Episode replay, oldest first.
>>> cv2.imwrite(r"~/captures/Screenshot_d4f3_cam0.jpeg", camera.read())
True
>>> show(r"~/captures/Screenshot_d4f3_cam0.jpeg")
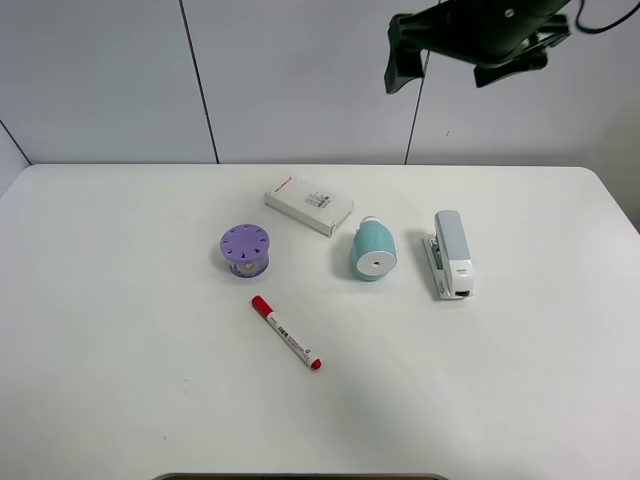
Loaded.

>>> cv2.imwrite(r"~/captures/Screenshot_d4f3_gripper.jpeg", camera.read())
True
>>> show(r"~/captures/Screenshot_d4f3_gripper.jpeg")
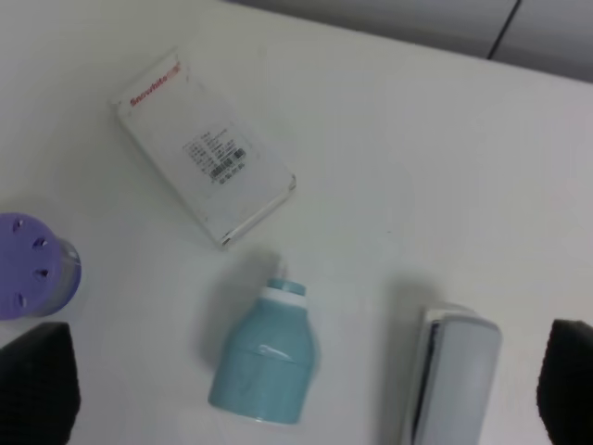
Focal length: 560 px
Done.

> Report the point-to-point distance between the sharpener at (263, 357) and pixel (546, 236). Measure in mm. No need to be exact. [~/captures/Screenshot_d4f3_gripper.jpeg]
238
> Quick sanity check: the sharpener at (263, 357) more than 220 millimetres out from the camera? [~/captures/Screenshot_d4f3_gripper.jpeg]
Yes
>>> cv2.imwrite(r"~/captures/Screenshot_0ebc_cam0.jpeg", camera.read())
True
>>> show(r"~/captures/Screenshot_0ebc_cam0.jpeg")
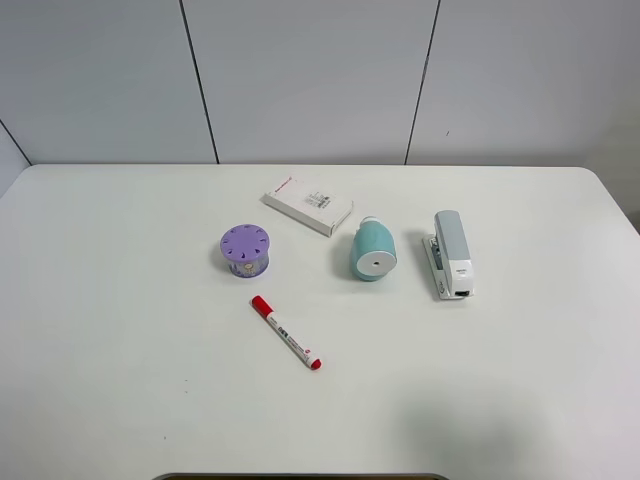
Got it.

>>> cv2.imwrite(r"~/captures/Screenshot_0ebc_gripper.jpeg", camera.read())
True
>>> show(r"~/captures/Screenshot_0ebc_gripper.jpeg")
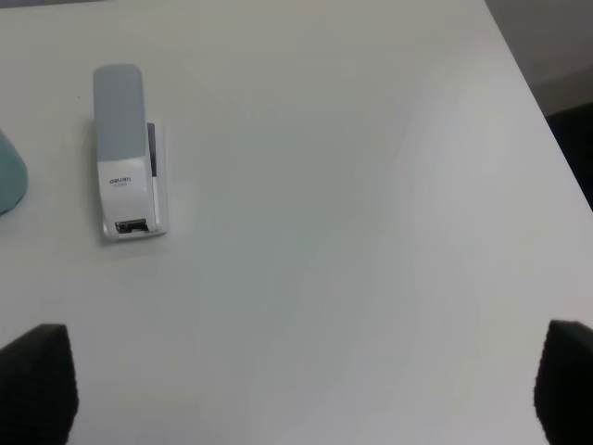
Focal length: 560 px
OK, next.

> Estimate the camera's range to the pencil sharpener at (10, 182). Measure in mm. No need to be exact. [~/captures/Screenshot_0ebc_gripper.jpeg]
450
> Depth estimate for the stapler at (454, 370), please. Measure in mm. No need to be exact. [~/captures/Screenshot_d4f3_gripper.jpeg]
342
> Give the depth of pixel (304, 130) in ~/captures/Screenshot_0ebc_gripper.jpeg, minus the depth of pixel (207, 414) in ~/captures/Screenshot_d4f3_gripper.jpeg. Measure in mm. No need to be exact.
117
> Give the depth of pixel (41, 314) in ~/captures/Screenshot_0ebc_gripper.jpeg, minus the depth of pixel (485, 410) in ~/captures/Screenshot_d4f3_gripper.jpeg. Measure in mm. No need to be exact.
68
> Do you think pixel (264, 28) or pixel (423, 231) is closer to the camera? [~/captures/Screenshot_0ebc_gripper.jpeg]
pixel (423, 231)
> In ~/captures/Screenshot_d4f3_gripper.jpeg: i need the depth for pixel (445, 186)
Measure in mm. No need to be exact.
440
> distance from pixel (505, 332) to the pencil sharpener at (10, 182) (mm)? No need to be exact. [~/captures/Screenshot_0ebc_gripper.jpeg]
395
